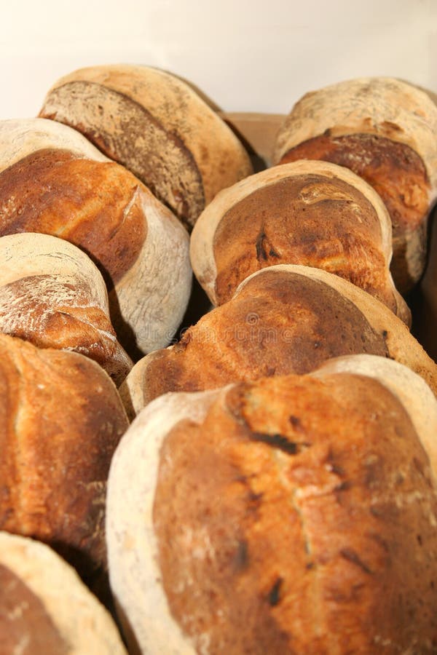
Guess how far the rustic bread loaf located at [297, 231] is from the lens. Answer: 83.9 cm.
